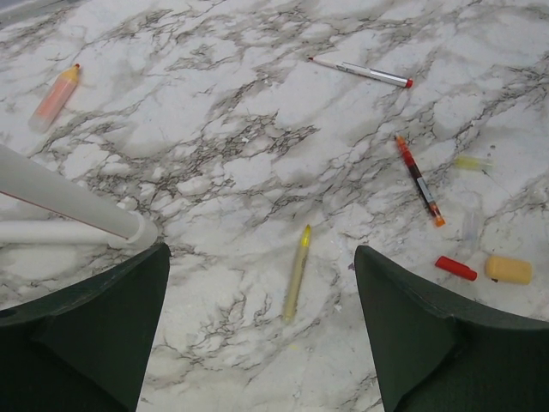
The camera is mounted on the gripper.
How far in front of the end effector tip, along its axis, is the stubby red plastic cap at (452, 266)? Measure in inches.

3.9 in

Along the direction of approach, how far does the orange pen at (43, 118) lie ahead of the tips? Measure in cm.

27.6 cm

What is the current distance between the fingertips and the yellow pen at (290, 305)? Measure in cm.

21.5 cm

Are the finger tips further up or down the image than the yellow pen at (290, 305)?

up

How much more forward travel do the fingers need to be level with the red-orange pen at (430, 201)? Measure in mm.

167 mm

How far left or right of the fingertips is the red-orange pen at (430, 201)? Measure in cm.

right: 17.8 cm

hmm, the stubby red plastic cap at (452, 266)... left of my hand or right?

right

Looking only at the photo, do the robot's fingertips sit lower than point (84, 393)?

no

